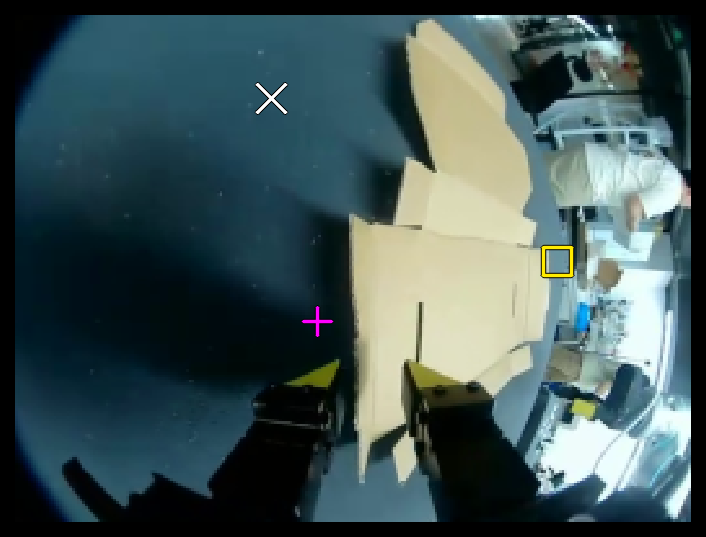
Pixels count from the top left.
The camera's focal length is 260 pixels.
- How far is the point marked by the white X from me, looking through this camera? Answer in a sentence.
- The camera sees the point marked by the white X at a depth of 97 mm.
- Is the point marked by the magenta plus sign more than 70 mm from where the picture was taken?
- yep
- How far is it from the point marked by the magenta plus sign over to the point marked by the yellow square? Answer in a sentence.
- From the point marked by the magenta plus sign to the point marked by the yellow square it is 638 mm.
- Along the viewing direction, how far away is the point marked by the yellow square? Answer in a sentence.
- The camera is separated from the point marked by the yellow square by 485 mm.
